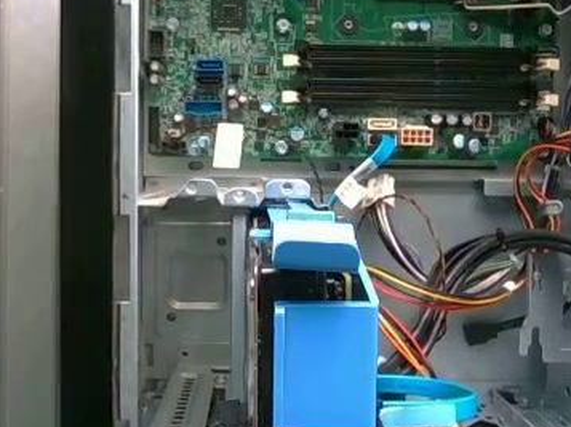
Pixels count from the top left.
What's the distance to the disk at pixel x=322, y=338 from the camera position, in inches?
Answer:
4.8 in
Which is closer: the surface at x=533, y=15, the surface at x=347, y=280?
Answer:
the surface at x=347, y=280
Does the surface at x=530, y=43 fall at a range of less than 6.5 in from the camera? Write 1 for yes and 0 for no.
Answer:
0
The surface at x=306, y=333 further away than the surface at x=15, y=74? Write 1 for yes and 0 for no.
Answer:
0
What is the direct line distance between the disk at pixel x=322, y=338 and the surface at x=347, y=280, in inches?
Answer:
0.5 in
